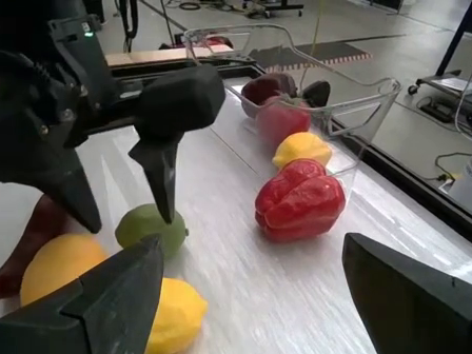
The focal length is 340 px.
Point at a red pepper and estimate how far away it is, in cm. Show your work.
Location: (300, 200)
Edge pixels: (267, 236), (327, 176)
Size in the image = sqrt((327 - 267)^2 + (236 - 176)^2) = 85 px
Real size: about 7.6 cm
Depth = focal length * real size / size in the image = 340 * 7.6 / 85 = 30.4 cm
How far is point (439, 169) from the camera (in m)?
2.159
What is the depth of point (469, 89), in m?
2.809
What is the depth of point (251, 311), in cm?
27.2
